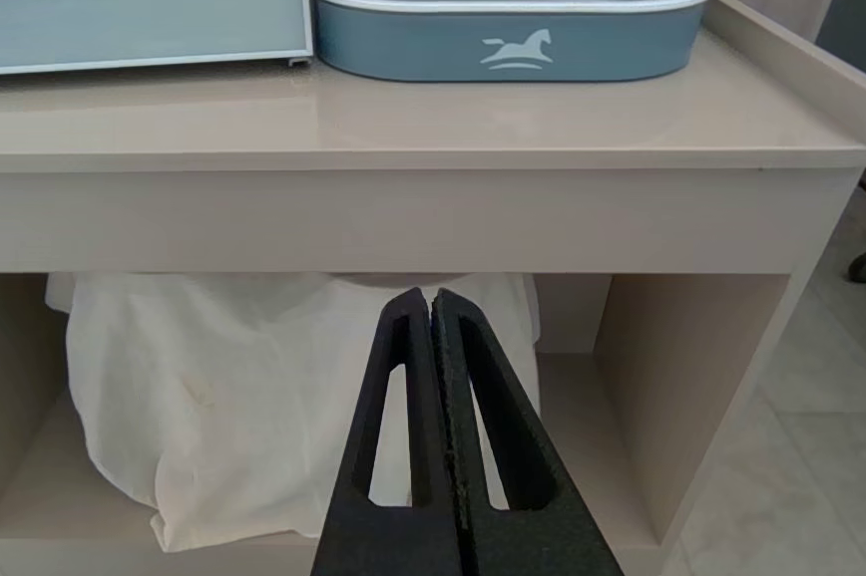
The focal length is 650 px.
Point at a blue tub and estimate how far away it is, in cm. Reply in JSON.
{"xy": [416, 33], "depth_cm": 50.7}
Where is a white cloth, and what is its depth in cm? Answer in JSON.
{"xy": [216, 357], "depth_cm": 69.1}
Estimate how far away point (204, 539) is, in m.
0.756
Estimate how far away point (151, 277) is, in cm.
64.1
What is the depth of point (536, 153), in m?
0.430
